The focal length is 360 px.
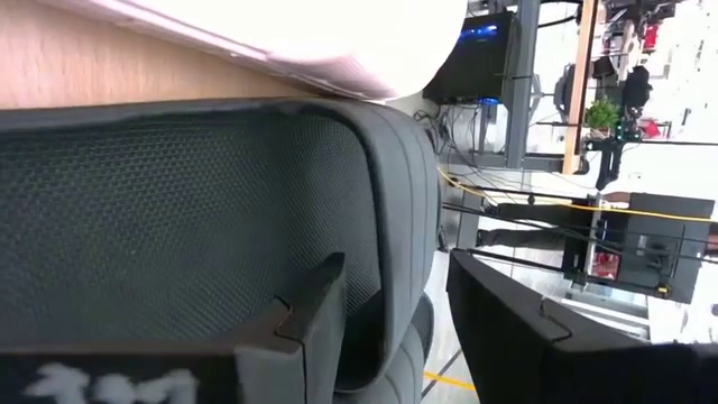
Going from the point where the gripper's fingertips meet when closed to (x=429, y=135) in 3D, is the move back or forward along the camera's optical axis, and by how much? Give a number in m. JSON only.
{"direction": "forward", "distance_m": 2.222}

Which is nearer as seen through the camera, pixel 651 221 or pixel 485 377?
pixel 485 377

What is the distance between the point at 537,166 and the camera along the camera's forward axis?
2.242m

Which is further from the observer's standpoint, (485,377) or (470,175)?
(470,175)

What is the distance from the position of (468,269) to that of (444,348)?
3336 mm

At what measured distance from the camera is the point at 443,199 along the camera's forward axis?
2677 millimetres

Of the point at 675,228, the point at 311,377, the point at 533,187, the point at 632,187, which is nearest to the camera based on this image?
the point at 311,377

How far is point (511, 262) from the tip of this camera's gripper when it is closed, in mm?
2927

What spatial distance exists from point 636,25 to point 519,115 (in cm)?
77.9

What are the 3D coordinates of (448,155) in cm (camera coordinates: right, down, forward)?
(60.5, -34.3, 251.3)

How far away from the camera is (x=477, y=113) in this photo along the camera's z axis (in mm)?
2370

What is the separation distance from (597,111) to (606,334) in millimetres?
2582

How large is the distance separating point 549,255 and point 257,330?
3.290 meters

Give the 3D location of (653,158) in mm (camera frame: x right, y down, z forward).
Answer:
(2110, -333, 2587)

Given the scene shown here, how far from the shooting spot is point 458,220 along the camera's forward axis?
9.350 ft

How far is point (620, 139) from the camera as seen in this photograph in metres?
2.173

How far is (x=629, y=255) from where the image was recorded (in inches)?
81.92

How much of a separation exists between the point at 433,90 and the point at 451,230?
1100 mm

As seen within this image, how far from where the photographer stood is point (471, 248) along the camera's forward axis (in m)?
3.029

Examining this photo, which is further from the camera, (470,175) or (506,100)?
(470,175)

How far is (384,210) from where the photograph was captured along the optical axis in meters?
0.122

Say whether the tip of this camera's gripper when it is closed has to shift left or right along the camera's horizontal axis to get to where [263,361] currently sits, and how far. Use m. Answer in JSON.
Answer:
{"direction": "left", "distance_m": 0.022}

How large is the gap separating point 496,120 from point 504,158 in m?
0.250

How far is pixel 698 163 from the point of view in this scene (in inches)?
98.51

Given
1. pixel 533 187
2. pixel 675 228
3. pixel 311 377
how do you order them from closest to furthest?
pixel 311 377 → pixel 675 228 → pixel 533 187

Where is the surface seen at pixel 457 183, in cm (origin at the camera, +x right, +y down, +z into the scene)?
(71.3, -15.9, 268.4)

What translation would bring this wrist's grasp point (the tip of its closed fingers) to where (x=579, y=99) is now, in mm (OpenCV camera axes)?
(1167, -588, 1829)
